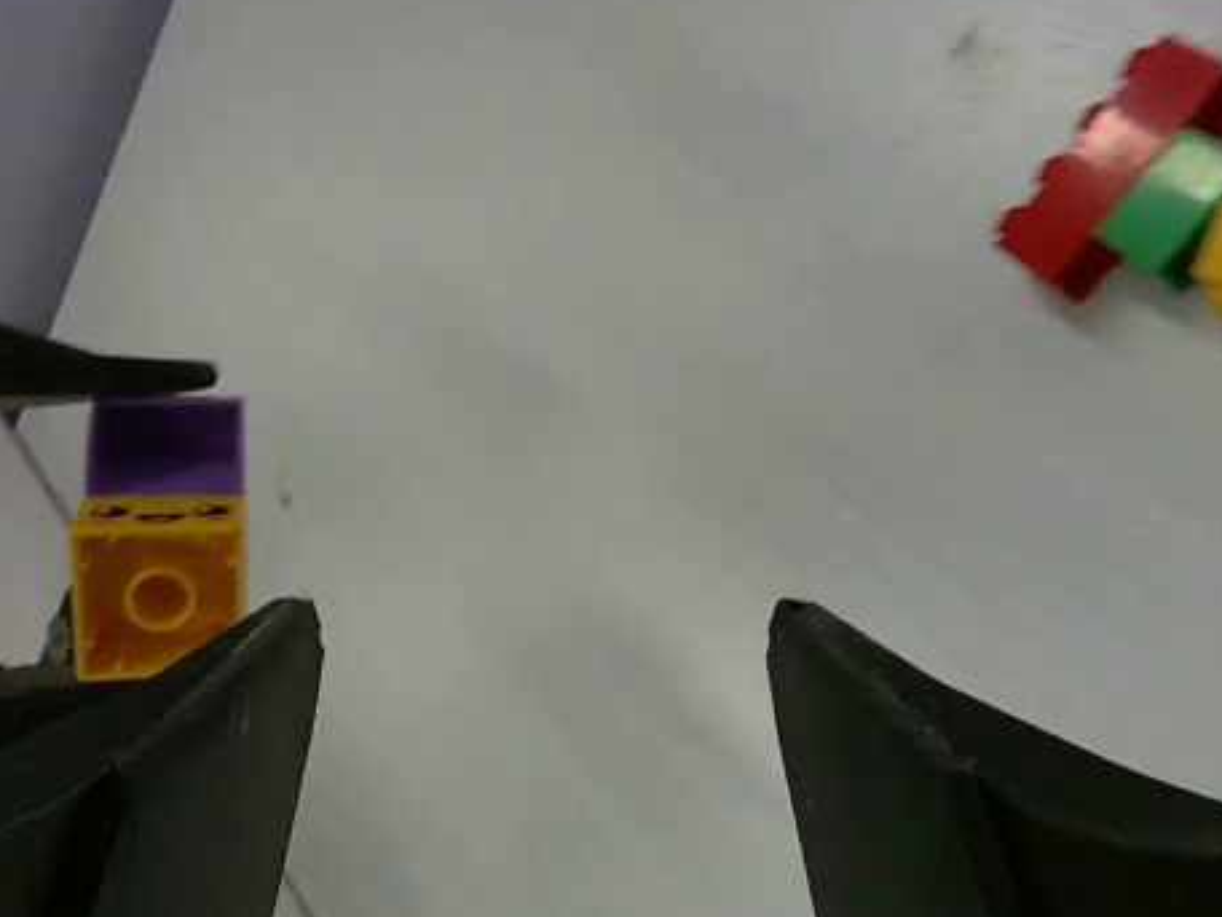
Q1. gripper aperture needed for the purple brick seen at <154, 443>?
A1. Looks like 3.1 cm.

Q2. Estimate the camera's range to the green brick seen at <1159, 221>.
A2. That's 25.5 cm.

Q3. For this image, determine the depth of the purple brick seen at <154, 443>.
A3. Maybe 22.0 cm.

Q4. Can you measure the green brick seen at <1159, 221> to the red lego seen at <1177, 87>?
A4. About 3.3 cm apart.

